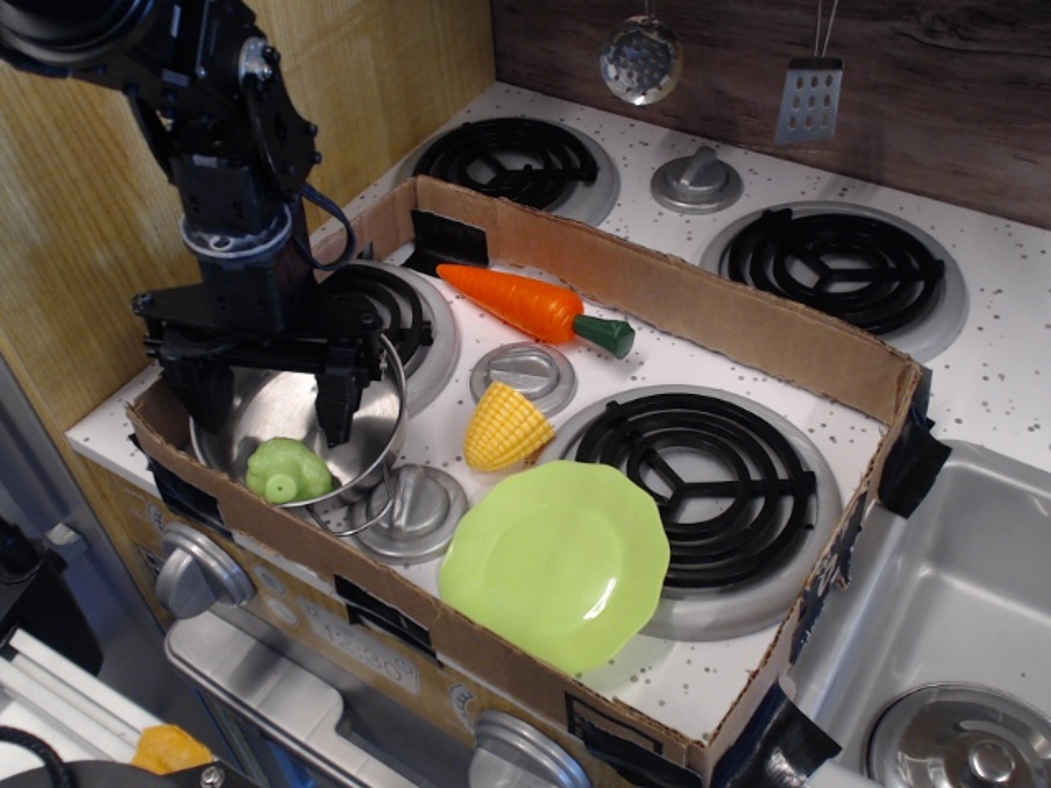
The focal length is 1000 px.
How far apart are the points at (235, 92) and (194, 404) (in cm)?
16.1
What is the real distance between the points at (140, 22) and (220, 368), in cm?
21.7
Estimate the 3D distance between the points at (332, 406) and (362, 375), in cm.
1.8
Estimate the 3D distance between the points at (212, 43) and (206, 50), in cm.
0.4
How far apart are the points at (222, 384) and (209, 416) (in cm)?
1.8
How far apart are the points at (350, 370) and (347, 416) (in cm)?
2.6
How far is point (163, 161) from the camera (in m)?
0.346
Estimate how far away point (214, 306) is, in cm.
38.4
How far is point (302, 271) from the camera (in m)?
0.409
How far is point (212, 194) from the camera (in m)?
0.345
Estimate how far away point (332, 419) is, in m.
0.422
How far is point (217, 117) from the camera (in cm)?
31.0
